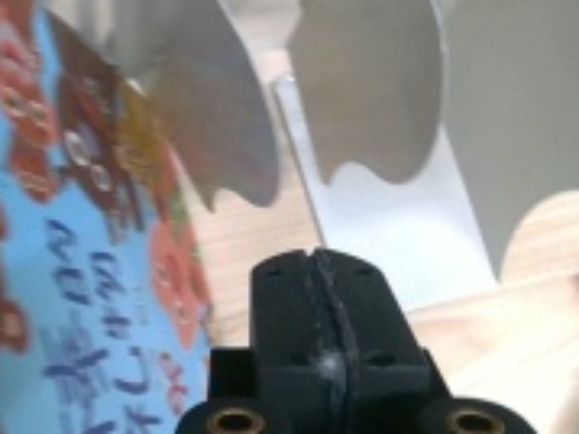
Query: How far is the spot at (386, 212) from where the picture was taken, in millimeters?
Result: roughly 367 millimeters
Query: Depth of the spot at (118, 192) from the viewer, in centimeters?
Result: roughly 24.9 centimeters
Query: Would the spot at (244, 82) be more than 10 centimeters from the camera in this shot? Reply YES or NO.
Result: YES
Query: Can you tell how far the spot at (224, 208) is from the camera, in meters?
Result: roughly 0.348 meters
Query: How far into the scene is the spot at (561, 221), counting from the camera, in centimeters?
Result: roughly 39.2 centimeters
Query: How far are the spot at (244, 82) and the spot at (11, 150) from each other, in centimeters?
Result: roughly 7.5 centimeters
